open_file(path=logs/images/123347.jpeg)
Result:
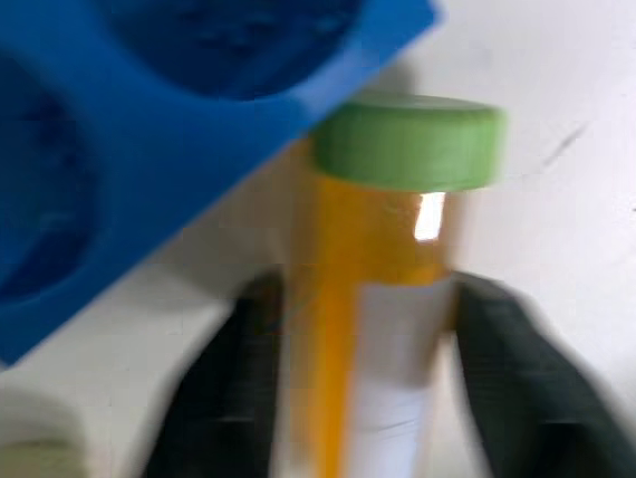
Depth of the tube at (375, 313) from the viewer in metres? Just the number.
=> 0.086
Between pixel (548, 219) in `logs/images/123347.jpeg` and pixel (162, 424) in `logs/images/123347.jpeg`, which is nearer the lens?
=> pixel (162, 424) in `logs/images/123347.jpeg`
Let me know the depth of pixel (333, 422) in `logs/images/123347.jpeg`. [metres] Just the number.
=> 0.100
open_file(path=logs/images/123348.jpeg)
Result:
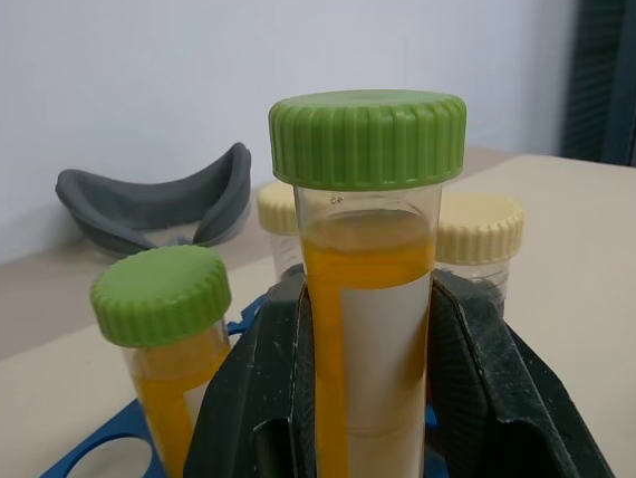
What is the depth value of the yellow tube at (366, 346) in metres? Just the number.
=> 0.082
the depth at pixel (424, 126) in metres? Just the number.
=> 0.068
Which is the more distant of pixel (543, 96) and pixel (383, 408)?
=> pixel (543, 96)
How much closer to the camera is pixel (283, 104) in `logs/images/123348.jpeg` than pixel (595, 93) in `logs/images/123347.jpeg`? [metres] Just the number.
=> 0.024
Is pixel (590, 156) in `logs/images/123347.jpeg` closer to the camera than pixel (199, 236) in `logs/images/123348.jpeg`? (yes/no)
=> yes
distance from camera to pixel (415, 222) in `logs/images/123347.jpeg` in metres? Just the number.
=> 0.080
